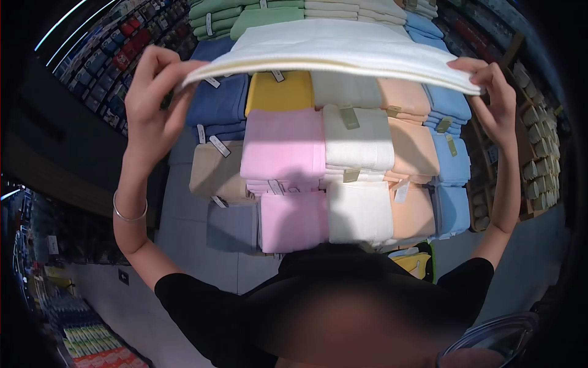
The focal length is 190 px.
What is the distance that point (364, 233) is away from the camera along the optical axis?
0.459 m

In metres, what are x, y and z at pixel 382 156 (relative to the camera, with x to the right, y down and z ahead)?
(0.224, -0.066, 0.421)

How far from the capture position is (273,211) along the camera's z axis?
0.531 meters

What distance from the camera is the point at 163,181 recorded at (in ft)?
5.708

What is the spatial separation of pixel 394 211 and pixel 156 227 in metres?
2.053

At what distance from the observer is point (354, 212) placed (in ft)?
1.565

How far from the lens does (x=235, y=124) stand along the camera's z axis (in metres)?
0.525

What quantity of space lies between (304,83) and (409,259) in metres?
1.063

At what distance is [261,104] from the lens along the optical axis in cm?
49.8

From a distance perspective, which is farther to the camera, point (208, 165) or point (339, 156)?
point (208, 165)

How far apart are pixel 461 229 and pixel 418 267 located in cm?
60.2

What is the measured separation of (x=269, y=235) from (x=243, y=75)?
1.615 feet

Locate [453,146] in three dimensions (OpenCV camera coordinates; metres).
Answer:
(0.579, -0.134, 0.472)

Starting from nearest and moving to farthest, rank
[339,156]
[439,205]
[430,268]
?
[339,156]
[439,205]
[430,268]

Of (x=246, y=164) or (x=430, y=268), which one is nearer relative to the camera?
(x=246, y=164)

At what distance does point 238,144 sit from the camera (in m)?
0.554

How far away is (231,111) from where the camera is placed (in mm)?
483

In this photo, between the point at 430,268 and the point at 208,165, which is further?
the point at 430,268

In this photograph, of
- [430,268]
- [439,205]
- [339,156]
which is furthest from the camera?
[430,268]

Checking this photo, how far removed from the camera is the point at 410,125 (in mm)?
490

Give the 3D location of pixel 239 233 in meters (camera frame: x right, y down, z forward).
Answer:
(-0.182, 0.178, 0.638)

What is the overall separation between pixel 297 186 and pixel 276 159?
106mm

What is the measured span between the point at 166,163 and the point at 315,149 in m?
1.981
